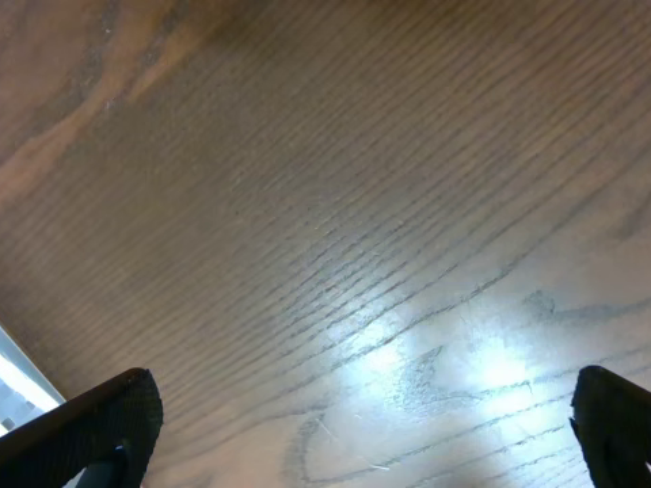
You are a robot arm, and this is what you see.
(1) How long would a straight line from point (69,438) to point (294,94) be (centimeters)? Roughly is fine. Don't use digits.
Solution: Fifteen centimetres
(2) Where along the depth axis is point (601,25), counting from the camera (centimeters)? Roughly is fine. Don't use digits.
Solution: Seventeen centimetres
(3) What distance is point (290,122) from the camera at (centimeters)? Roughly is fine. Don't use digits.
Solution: Twenty centimetres
